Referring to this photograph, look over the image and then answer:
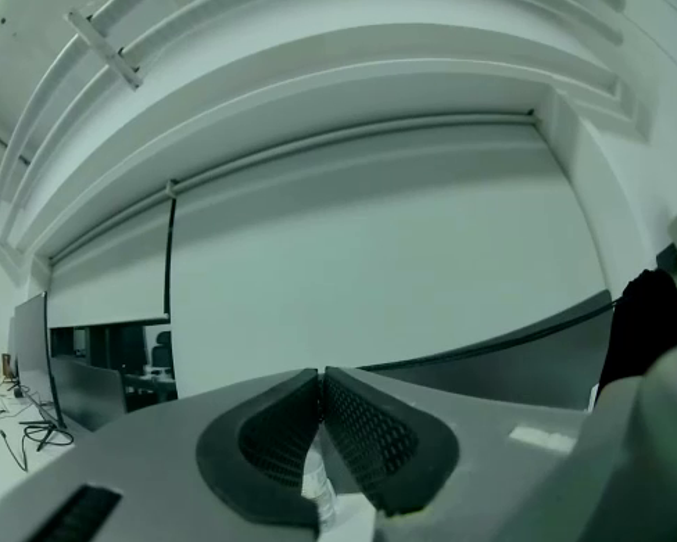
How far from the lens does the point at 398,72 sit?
52.2 cm

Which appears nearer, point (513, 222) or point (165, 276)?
point (513, 222)

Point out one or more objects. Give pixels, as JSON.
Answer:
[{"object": "bag", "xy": [645, 323]}]

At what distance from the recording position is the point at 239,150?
2.333ft

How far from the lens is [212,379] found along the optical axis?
587 mm

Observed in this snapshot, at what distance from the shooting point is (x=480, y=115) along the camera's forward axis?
2.179 feet

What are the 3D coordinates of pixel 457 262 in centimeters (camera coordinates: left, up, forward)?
(-35.7, 2.3, 59.0)

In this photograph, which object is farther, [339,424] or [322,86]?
[322,86]

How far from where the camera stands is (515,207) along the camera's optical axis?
604 millimetres

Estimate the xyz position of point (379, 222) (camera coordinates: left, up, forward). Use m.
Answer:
(-0.128, 0.151, 0.639)

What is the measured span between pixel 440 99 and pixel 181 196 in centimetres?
115.5

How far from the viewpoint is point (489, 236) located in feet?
1.954

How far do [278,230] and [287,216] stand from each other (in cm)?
5.8

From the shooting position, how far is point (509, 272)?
0.567 metres

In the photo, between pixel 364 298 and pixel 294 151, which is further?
pixel 294 151

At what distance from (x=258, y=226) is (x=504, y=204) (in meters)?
0.857

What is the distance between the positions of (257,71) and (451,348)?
1.153 m

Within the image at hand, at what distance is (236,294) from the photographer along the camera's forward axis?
0.637 m
